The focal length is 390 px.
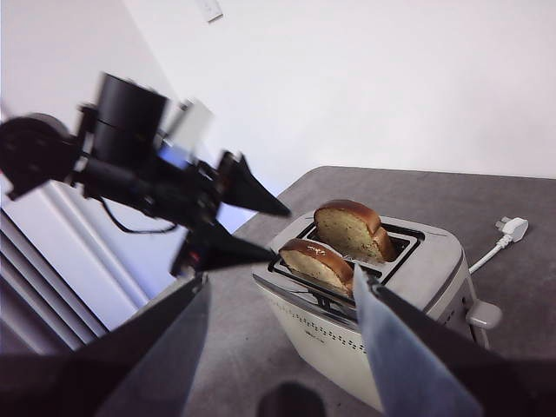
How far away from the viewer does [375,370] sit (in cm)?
11.1

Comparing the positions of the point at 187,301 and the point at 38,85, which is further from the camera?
the point at 38,85

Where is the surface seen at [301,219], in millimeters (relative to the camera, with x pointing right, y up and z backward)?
(25, -18, -575)

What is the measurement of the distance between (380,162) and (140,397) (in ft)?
3.17

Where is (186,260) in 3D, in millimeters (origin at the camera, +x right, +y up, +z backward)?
(-88, -47, -350)

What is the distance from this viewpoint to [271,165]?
1378 millimetres

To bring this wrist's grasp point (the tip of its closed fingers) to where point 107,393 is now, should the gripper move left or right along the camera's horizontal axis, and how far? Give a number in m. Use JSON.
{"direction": "left", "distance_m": 0.030}

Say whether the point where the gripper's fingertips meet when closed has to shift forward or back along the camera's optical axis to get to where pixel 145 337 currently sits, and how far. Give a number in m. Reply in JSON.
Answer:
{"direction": "back", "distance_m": 0.048}

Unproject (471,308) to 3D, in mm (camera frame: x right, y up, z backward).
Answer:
(185, -101, -391)

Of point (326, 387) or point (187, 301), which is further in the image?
point (326, 387)

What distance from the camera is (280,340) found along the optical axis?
0.64 meters

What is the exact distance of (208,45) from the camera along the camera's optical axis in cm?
122.3

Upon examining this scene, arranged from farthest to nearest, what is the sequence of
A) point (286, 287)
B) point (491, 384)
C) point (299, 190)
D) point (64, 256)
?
point (64, 256)
point (299, 190)
point (286, 287)
point (491, 384)

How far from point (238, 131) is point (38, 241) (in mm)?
768

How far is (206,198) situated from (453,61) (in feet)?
1.87

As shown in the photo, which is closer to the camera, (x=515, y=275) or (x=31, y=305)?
(x=515, y=275)

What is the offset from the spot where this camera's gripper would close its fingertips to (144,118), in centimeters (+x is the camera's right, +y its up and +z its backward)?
(-11.7, 10.0, -19.6)

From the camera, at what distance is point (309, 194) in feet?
3.45

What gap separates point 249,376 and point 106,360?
585 millimetres

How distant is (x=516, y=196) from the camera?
0.70 m

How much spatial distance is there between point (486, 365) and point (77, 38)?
1.52 metres

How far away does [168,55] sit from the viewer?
1.44m

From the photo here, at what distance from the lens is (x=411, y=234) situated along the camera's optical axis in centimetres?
43.8

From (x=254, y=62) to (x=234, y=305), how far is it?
692mm

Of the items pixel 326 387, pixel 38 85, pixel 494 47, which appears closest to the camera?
pixel 326 387

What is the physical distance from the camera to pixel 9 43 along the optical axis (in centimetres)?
118.0

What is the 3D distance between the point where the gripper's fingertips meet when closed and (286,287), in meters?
0.33
